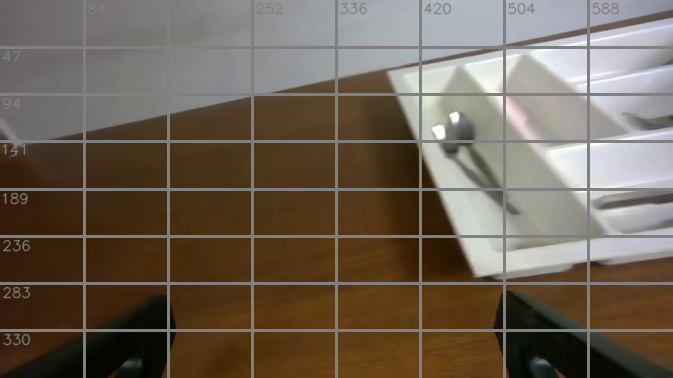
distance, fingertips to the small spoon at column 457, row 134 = 33.3 centimeters.
